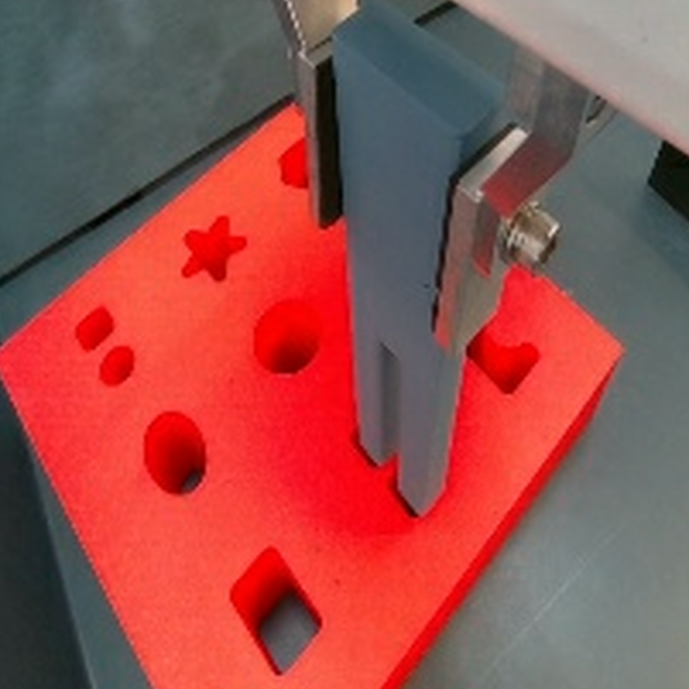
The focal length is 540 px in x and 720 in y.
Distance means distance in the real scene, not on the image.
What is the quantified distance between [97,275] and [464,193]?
0.253 m

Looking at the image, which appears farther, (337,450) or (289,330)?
(289,330)

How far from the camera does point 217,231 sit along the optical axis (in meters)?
0.318

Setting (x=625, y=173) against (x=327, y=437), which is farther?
(x=625, y=173)

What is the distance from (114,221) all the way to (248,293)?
161mm

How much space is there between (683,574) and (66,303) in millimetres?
337

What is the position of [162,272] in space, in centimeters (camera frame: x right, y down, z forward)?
(-10.0, -3.0, 30.1)

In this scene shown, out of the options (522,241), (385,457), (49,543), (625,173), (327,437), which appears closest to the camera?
(522,241)

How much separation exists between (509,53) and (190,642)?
40.1cm

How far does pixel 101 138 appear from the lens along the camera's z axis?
1.266 feet

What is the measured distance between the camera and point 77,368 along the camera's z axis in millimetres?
278

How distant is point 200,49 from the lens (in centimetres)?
40.1

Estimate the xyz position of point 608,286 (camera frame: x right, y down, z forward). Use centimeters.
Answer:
(16.5, -2.7, 33.0)

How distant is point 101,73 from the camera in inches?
15.01

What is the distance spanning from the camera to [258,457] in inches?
9.71

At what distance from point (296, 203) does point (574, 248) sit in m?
0.180

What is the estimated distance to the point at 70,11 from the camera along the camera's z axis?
1.217 feet

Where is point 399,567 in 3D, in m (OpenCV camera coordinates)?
(0.023, 0.069, 0.219)

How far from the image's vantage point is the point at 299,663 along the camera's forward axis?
207 mm

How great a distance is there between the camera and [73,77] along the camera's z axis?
14.79 inches

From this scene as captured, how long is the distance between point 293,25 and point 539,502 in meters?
0.223

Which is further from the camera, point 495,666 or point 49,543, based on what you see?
point 49,543

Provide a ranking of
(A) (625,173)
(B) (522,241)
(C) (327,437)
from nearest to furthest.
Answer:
(B) (522,241)
(C) (327,437)
(A) (625,173)
